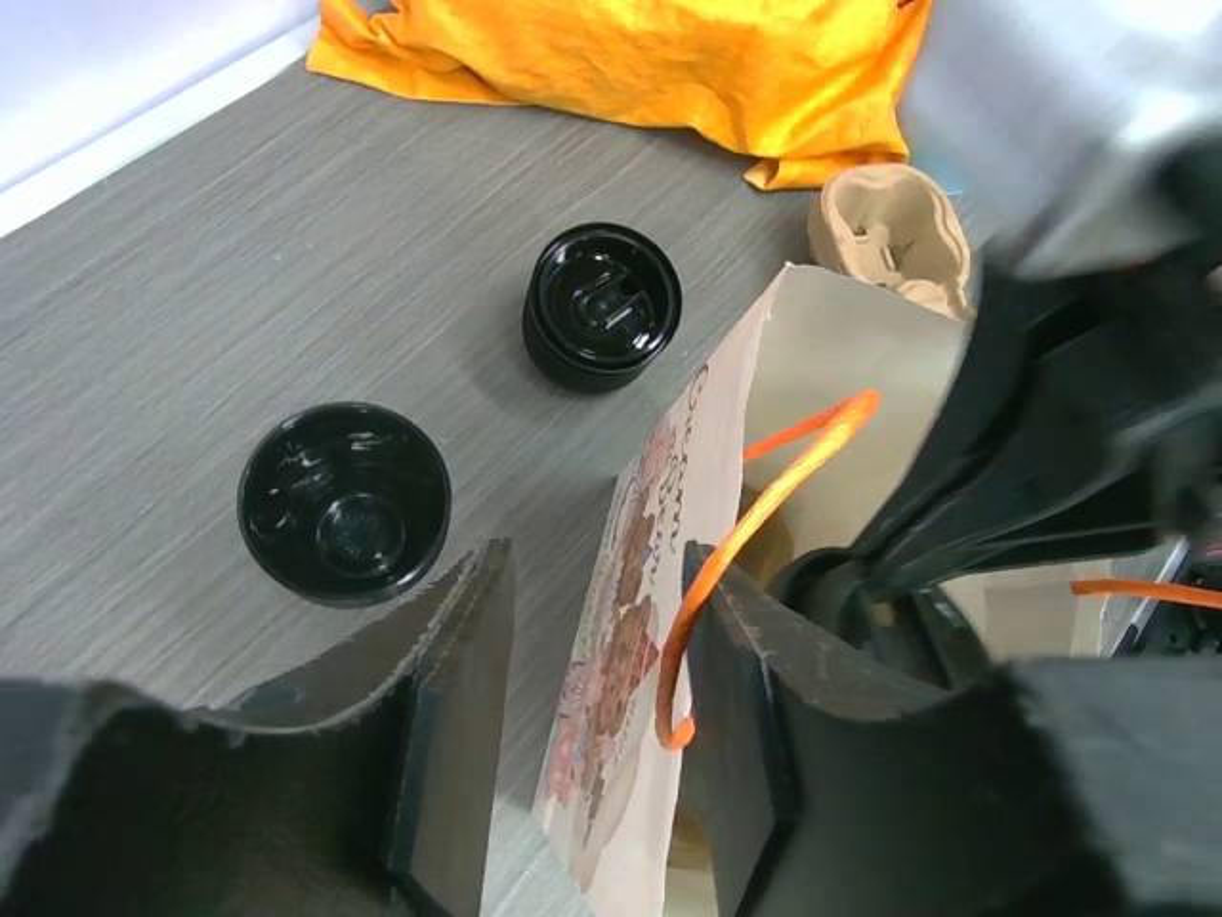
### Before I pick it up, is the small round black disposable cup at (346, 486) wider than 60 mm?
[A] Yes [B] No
A

